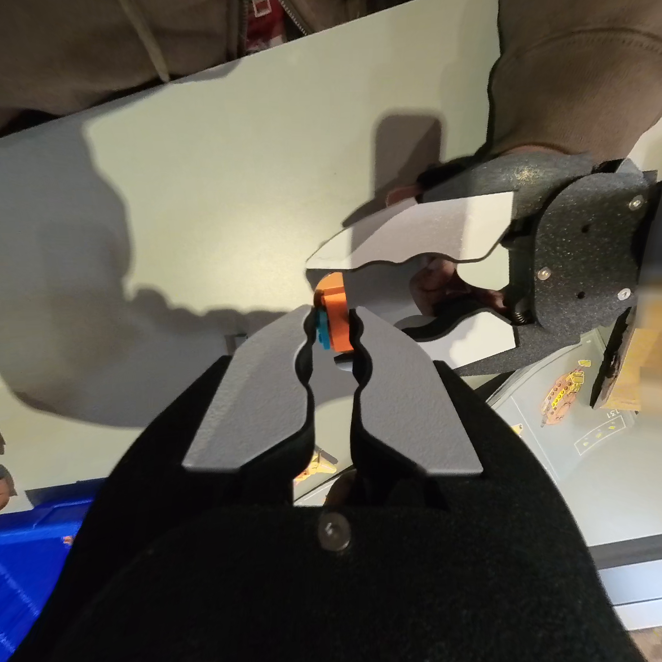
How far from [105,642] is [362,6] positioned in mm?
324

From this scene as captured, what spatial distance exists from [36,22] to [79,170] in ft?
0.363

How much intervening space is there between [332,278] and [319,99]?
15.9 cm

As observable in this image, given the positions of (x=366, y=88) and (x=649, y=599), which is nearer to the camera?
(x=366, y=88)

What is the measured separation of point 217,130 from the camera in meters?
0.215

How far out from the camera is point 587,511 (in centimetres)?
33.8

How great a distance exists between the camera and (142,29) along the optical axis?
0.510 feet

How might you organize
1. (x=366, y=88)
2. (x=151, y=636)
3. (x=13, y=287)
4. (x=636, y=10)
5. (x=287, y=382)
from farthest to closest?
(x=13, y=287) > (x=366, y=88) > (x=636, y=10) > (x=287, y=382) > (x=151, y=636)

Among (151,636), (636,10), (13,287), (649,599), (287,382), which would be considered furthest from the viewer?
(649,599)

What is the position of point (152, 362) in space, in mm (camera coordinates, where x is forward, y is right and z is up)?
(279, -169, -30)

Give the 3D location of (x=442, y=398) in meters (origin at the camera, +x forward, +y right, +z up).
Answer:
(0.082, 0.032, -0.019)

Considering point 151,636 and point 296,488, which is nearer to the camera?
point 151,636

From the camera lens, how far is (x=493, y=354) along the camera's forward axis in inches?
5.87

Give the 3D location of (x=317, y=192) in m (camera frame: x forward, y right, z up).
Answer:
(0.228, -0.010, 0.110)

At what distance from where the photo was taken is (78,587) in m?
0.047

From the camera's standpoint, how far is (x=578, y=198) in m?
0.117

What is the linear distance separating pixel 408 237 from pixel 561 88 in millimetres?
130

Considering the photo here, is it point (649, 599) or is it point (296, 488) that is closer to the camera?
point (296, 488)

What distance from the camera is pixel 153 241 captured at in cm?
24.1

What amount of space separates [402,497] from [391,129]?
241mm

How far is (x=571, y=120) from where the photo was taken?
15.3 cm

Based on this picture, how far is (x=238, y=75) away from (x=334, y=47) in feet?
0.228

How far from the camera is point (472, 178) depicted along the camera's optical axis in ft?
0.384
